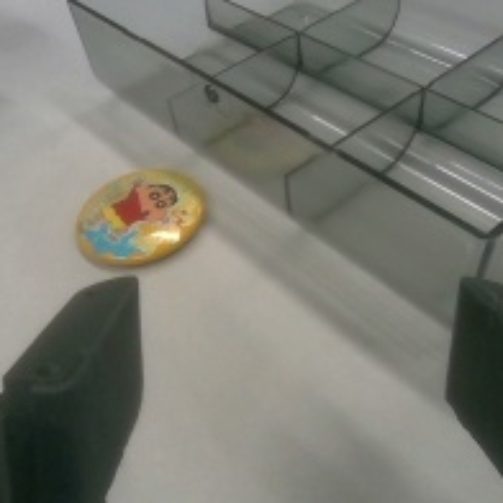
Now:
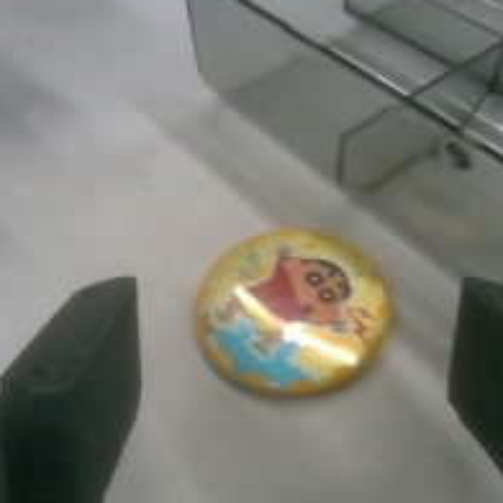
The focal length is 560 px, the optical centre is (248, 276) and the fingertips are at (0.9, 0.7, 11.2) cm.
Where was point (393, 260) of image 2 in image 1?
[218, 185]
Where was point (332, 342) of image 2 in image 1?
[159, 230]
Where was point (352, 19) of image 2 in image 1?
[216, 33]
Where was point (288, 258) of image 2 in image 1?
[140, 185]
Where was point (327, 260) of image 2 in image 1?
[165, 184]
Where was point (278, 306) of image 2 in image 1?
[128, 213]
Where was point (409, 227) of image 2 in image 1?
[232, 165]
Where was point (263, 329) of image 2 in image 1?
[116, 227]
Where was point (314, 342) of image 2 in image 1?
[148, 231]
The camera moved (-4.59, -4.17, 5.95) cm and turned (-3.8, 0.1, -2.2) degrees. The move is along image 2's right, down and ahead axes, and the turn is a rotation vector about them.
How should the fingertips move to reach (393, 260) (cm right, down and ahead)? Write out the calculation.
Match in image 1: (218, 185)
Lens distortion: small
With the camera's turn undone = (218, 185) rotated by (3.8, -0.1, 2.2) degrees = (221, 145)
Shift in x = 221 - 393 = -172 px
Pixels from centre = 221 - 248 = -27 px
Depth = (focal length × move right - pixels from centre × move ahead) / shift = (560 × (-4.59) - (-27) × 5.95) / (-172) = (-2570.4 - (-160.65)) / (-172) = -2409.75 / (-172) = 14.0 cm
Right of the camera = (x - centre x) × depth / focal length = (393 - 248) × 14.0 / 560 = 3.6 cm
Down from the camera = (y - centre y) × depth / focal length = (260 - 276) × 14.0 / 560 = -0.4 cm
From the fingertips = (right, down, depth) - fingertips = (3.6, -0.4, 14.0) - (0.9, 0.7, 11.2) = (2.7, -1.1, 2.8) cm
Would the fingertips close on that exact spot? no
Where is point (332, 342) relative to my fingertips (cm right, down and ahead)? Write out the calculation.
Match in image 1: (159, 230)
Lens distortion: small
With the camera's turn undone = (159, 230) rotated by (3.8, -0.1, 2.2) degrees = (160, 189)
Shift in x = 160 - 332 = -172 px
Pixels from centre = 160 - 248 = -88 px
Depth = (focal length × move right - pixels from centre × move ahead) / shift = (560 × (-4.59) - (-88) × 5.95) / (-172) = (-2570.4 - (-523.6)) / (-172) = -2046.8 / (-172) = 11.9 cm
Right of the camera = (x - centre x) × depth / focal length = (332 - 248) × 11.9 / 560 = 1.8 cm
Down from the camera = (y - centre y) × depth / focal length = (342 - 276) × 11.9 / 560 = 1.4 cm
From the fingertips = (right, down, depth) - fingertips = (1.8, 1.4, 11.9) - (0.9, 0.7, 11.2) = (0.9, 0.7, 0.7) cm
Would the fingertips close on that exact spot? yes
